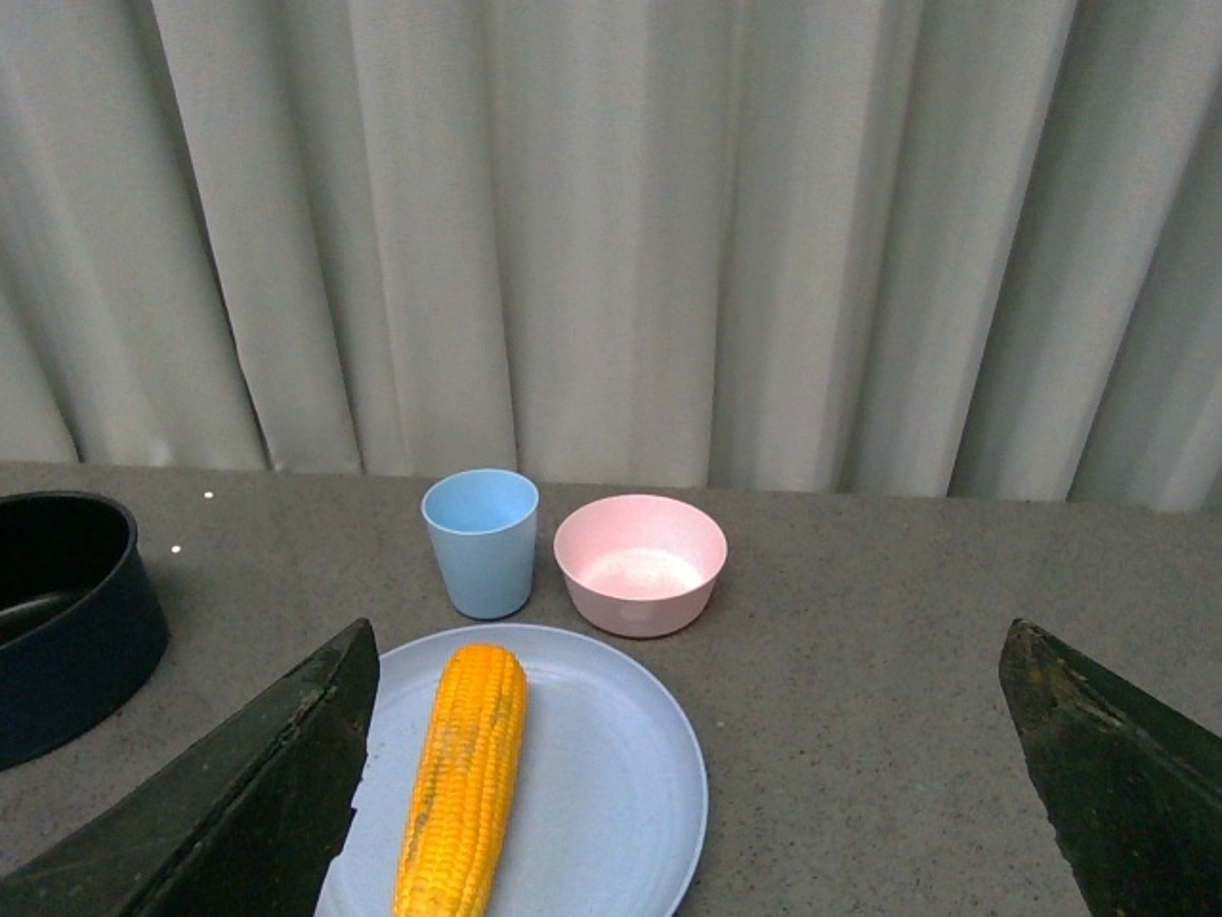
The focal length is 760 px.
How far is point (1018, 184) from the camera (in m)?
0.539
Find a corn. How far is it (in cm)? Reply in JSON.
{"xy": [472, 744], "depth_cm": 37.9}
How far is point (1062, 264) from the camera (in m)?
0.581
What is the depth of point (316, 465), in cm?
70.3
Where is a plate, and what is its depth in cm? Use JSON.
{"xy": [608, 820], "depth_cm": 39.1}
